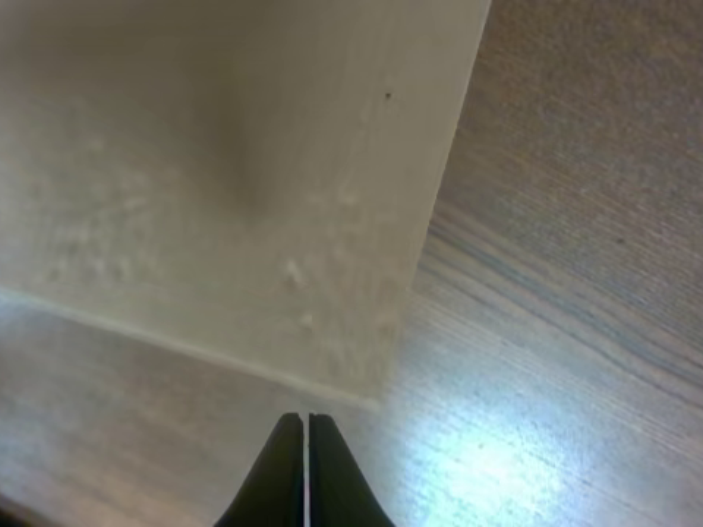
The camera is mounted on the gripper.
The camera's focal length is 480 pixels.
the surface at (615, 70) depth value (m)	0.232
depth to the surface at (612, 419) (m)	0.281
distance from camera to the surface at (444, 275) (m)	0.264
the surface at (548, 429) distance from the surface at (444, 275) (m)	0.112
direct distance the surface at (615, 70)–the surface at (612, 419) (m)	0.186
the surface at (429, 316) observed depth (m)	0.271
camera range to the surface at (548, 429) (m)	0.286
